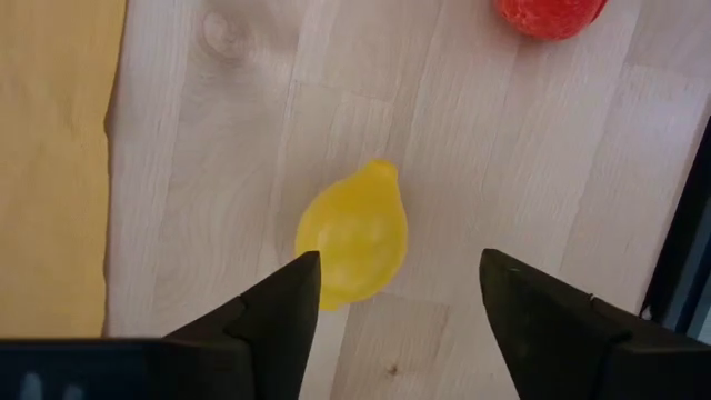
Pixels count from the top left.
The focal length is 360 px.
Question: Before approaching the red toy tomato, how far must I move horizontally and vertically to be lined up? I need it in centimeters. Return JSON. Count right and up as positive.
Answer: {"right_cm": 6.2, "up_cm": 7.4}

Question: Before approaching the yellow toy lemon, how far must I move horizontally and vertically to be lined up? I need it in centimeters. Return JSON. Count right and up as positive.
Answer: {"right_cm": -1.2, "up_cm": 0.3}

Question: what is distance of the yellow toy lemon to the camera
I need it in centimeters. Return JSON.
Answer: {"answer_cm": 13.5}

Question: Along the approach axis, how far is the red toy tomato ahead of the jaws? I need it in centimeters. Return JSON.
Answer: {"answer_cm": 5.2}

